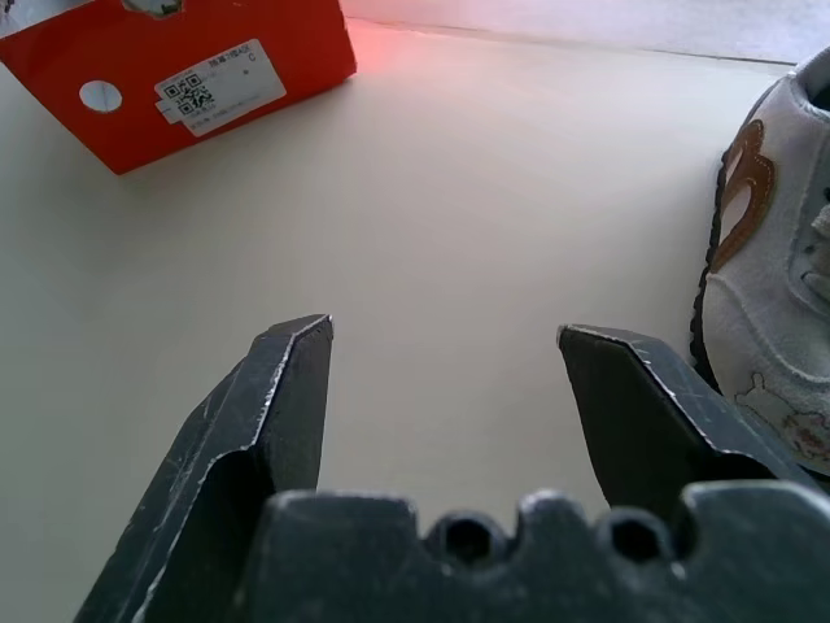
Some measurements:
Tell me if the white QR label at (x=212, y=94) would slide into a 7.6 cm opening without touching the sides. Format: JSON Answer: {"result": true}
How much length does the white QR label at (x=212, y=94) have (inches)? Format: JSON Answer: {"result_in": 2.4}
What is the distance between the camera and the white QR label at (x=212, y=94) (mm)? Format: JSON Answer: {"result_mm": 263}
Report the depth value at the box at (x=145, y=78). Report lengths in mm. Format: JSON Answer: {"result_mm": 247}
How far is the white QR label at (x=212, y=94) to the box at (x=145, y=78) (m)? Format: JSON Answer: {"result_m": 0.031}
